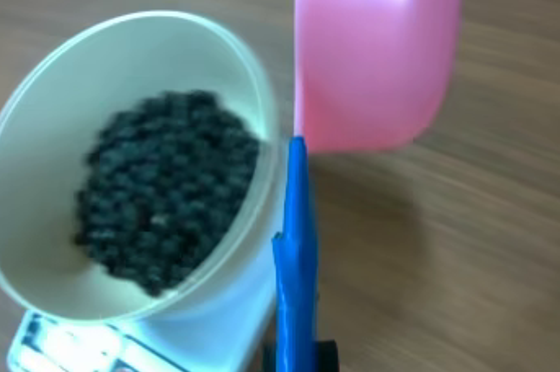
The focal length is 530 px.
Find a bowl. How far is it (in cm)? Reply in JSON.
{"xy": [147, 54], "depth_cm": 30.8}
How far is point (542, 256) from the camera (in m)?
0.286
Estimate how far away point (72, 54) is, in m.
0.298
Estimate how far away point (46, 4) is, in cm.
47.0
